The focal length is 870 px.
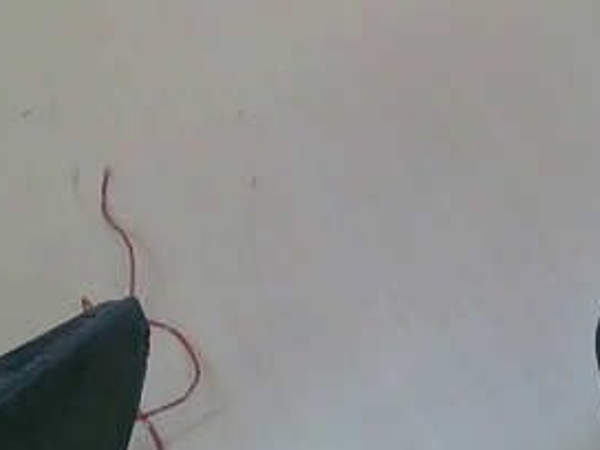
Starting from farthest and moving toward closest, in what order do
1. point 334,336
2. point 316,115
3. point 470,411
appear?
point 316,115, point 334,336, point 470,411

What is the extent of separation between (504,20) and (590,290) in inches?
4.71

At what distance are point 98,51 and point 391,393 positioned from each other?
0.202m

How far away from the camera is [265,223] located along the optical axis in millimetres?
355

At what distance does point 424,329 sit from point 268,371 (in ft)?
0.205

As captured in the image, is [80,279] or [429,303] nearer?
[429,303]

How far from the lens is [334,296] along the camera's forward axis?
339mm

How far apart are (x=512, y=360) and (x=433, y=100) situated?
4.38 inches

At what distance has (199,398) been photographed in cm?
34.1

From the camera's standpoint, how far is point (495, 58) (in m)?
0.351

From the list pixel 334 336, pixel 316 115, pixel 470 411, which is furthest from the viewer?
pixel 316 115

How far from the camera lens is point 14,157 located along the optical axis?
39.3cm

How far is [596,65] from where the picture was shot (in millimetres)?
340

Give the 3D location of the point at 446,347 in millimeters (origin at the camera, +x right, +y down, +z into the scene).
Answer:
(56, 46, 323)

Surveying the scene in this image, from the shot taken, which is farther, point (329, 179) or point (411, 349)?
point (329, 179)

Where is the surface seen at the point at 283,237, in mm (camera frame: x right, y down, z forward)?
(-6, 5, 351)

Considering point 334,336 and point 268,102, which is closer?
point 334,336

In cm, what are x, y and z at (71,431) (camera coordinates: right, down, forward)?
(-3.1, 2.8, 12.3)

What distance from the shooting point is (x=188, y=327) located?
35.0 centimetres

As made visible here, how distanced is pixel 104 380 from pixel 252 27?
0.888ft

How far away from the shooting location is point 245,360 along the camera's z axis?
0.340m

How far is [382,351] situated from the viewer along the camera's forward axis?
328mm

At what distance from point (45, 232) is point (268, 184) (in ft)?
0.320
